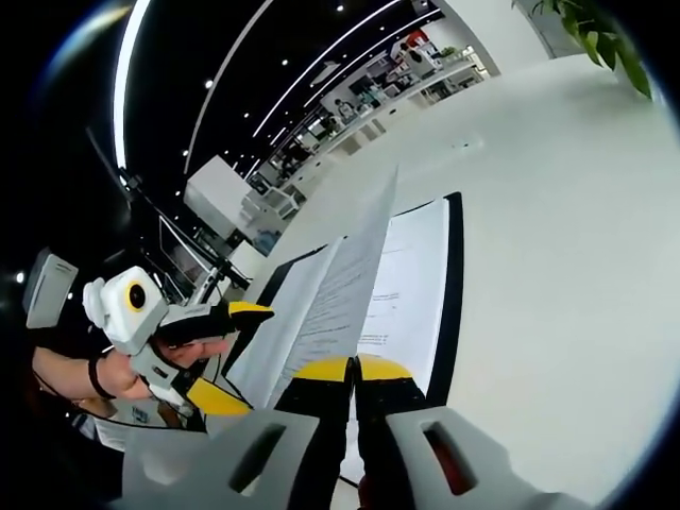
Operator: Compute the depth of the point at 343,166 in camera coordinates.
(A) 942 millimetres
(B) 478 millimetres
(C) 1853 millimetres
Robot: A
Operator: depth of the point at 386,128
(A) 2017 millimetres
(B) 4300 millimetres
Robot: A
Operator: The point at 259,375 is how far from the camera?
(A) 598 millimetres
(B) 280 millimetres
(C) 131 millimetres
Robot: B
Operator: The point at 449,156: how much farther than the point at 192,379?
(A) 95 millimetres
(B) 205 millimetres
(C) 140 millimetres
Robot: B
